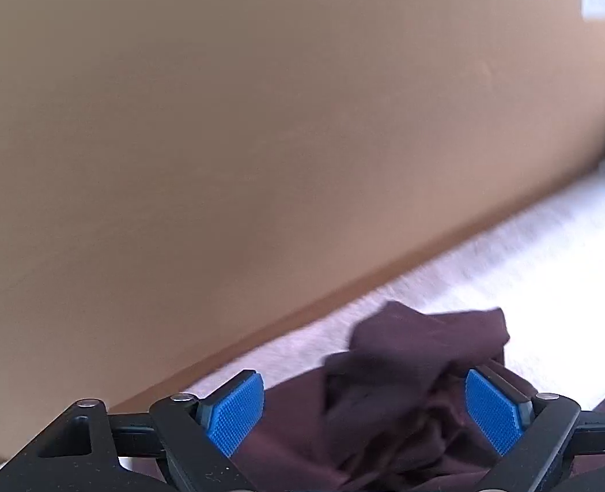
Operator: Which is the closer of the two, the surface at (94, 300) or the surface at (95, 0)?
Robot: the surface at (95, 0)
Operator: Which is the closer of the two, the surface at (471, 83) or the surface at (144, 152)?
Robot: the surface at (144, 152)
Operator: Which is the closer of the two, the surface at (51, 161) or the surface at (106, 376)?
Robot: the surface at (51, 161)
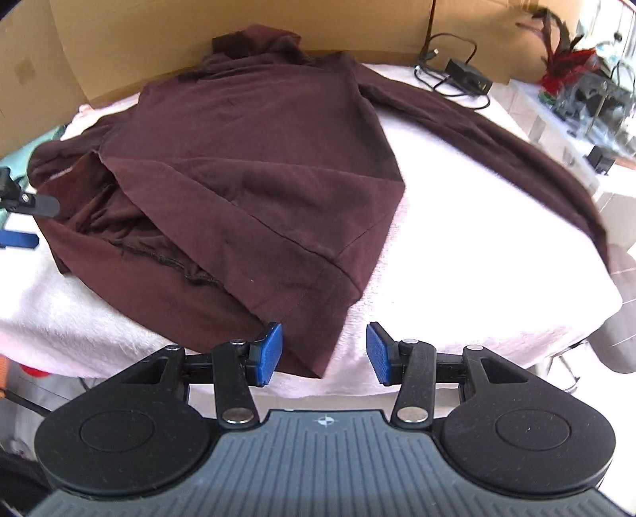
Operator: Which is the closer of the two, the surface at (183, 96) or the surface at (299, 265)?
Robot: the surface at (299, 265)
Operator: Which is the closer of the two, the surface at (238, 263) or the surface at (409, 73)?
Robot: the surface at (238, 263)
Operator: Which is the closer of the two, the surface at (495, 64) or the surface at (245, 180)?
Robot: the surface at (245, 180)
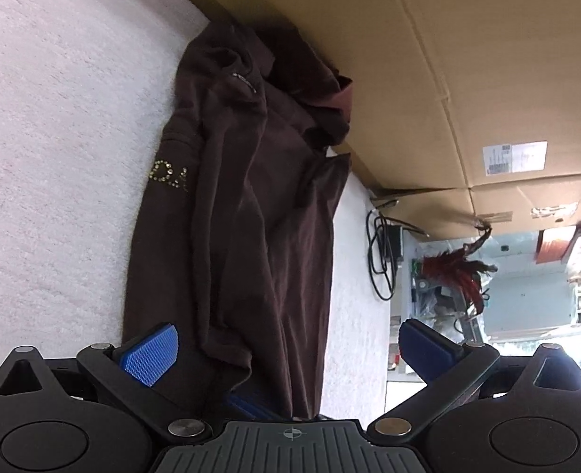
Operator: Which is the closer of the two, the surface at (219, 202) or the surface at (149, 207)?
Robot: the surface at (149, 207)
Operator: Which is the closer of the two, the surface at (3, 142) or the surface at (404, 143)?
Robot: the surface at (3, 142)
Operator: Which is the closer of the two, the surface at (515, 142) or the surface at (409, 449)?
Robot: the surface at (409, 449)
